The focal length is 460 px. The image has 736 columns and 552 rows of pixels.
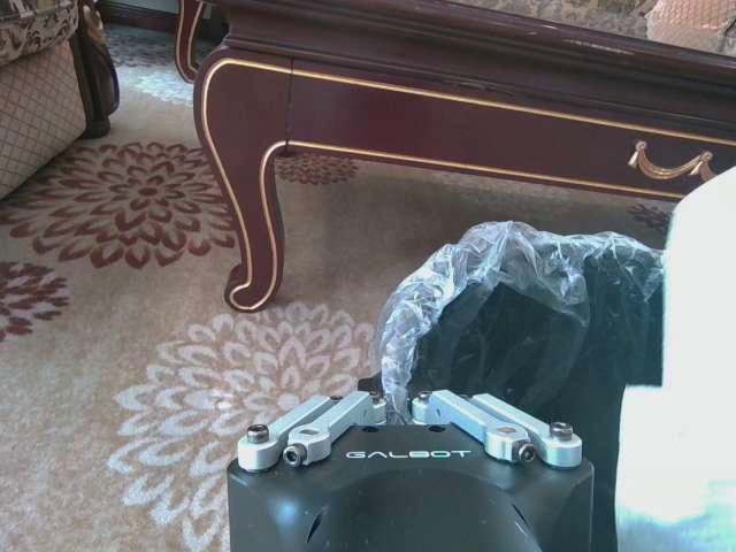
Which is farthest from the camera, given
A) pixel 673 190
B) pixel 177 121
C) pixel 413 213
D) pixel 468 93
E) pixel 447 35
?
pixel 177 121

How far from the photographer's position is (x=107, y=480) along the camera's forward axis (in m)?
0.534

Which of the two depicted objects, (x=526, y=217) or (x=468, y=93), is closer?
(x=468, y=93)

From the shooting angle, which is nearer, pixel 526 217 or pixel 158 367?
pixel 158 367

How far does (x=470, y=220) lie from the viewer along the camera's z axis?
1227 millimetres

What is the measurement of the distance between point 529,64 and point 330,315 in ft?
1.652

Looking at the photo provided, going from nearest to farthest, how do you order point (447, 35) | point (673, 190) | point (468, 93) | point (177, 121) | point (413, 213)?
1. point (447, 35)
2. point (468, 93)
3. point (673, 190)
4. point (413, 213)
5. point (177, 121)

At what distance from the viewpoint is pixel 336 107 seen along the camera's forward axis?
595mm

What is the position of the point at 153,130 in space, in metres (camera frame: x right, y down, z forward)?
(-0.642, -0.448, 1.335)

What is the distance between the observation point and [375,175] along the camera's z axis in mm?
1352

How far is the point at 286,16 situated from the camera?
1.701ft

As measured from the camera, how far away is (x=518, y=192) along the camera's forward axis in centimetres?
144.1

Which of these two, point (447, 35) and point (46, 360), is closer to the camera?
point (447, 35)

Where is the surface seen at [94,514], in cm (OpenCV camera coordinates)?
(-30.8, 26.0, 50.2)

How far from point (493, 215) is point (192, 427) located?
37.98 inches

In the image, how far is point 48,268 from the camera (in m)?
0.801

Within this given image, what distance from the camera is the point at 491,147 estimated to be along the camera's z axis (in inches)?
25.38

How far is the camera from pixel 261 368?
2.317ft

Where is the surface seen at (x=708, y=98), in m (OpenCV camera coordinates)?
(0.462, -0.251, 0.617)

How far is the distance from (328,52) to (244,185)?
22.0cm

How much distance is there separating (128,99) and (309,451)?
1684mm

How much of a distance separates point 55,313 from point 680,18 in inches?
96.65

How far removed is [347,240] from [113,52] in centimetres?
156.9
